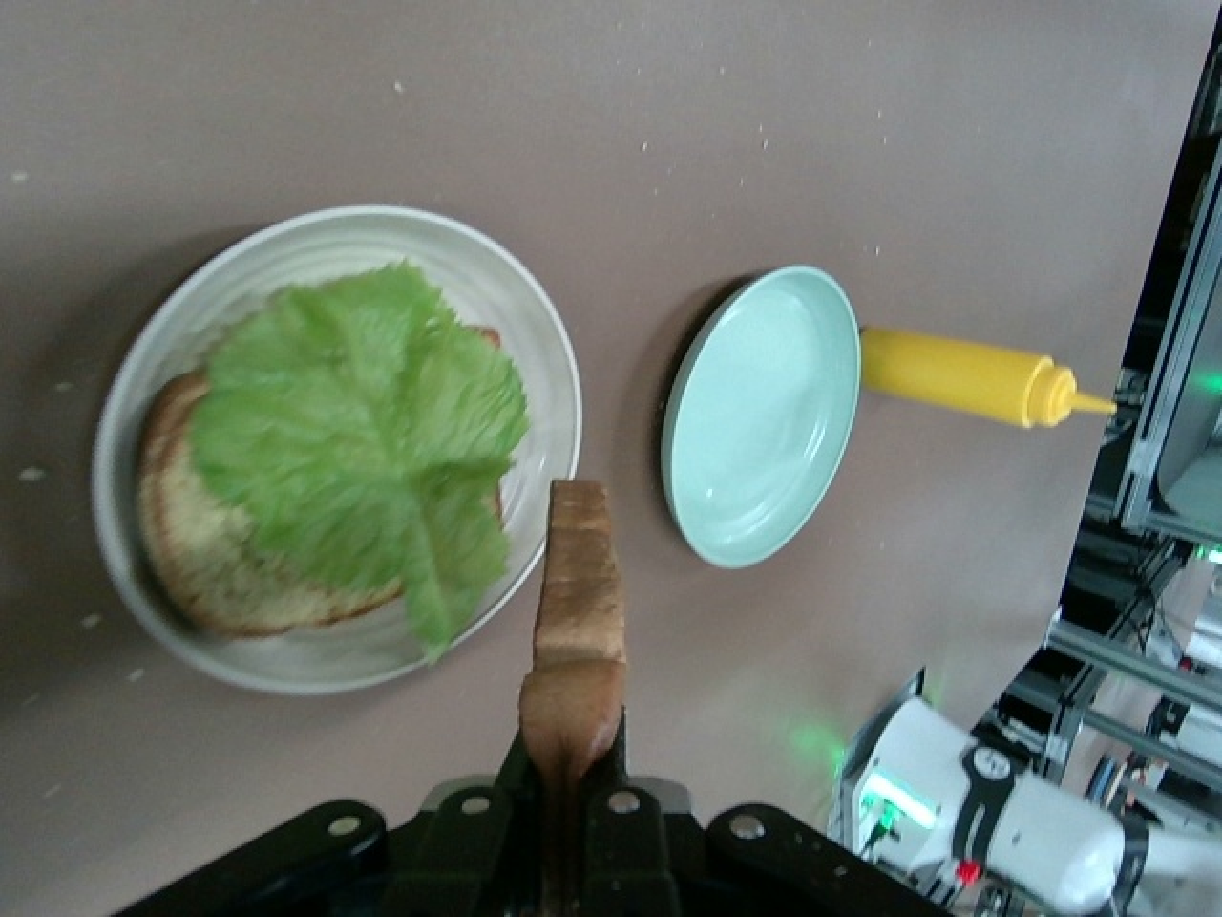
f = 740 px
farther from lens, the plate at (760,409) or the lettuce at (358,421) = plate
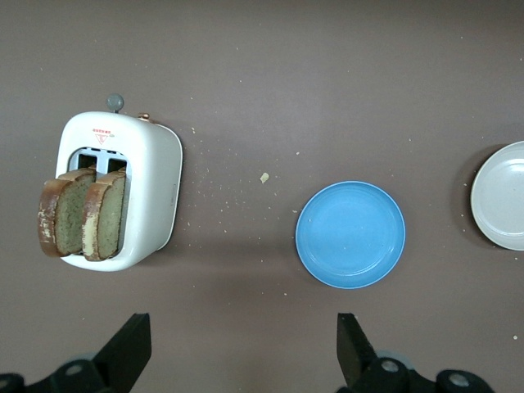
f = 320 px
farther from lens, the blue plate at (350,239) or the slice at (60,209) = blue plate
